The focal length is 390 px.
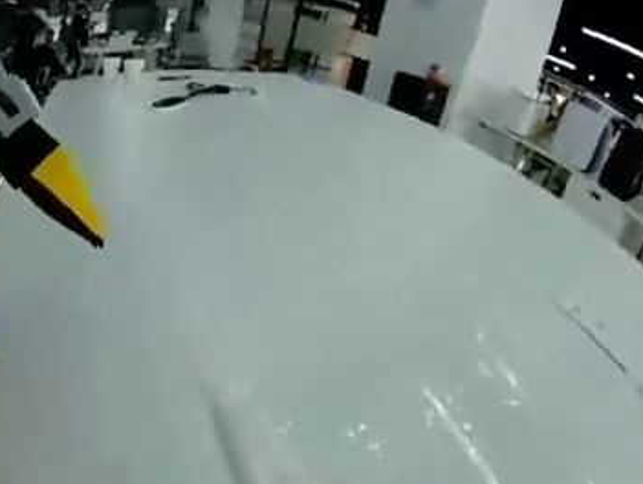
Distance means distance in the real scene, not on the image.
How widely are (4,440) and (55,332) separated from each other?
0.09m

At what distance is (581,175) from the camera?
2.01m

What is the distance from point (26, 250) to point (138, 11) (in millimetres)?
5517

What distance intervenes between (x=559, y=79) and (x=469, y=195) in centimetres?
583.9

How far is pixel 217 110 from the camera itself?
0.81 m

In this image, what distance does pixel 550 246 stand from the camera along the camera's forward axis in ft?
1.87

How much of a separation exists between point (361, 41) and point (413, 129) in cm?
288.0

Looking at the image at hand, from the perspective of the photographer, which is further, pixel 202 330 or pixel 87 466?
pixel 202 330

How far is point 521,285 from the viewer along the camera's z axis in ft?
1.36

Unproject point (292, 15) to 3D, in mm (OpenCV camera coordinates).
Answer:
(-409, -3643, 5356)

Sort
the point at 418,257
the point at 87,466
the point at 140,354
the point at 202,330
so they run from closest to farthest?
the point at 87,466 → the point at 140,354 → the point at 202,330 → the point at 418,257

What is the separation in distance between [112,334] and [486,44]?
302.7cm

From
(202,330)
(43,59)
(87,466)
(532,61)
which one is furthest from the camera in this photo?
(43,59)

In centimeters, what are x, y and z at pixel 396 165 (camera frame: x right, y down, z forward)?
(13.6, -14.2, 68.9)

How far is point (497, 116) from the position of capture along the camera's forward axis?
262.5 cm

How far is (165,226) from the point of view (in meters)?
0.35

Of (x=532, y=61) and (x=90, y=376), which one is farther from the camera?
(x=532, y=61)

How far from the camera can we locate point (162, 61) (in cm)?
431.7

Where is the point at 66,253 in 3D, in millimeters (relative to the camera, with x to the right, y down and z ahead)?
(-218, 0, 281)

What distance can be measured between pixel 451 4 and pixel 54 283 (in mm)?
3127

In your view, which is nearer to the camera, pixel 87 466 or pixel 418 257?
pixel 87 466

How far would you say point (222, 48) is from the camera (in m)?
5.01

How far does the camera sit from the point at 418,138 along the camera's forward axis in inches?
39.48
